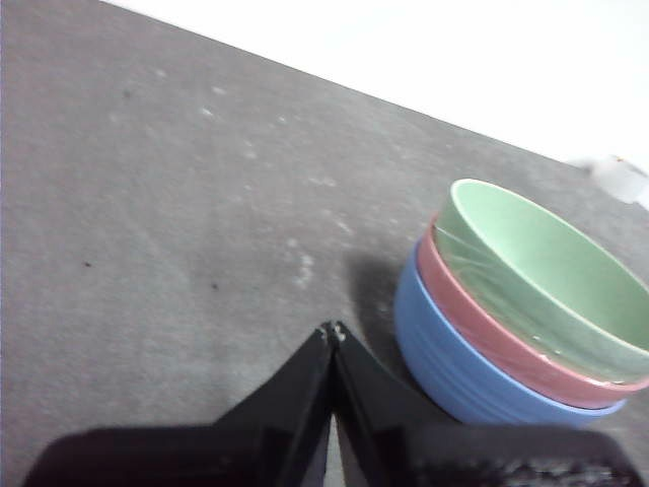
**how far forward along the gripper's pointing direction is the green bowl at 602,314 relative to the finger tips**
That'd be 15.9 cm.

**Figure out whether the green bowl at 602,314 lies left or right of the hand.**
I'd say right.

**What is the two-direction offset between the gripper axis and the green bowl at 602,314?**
You'd move 18.1 cm to the right and 8.1 cm down.

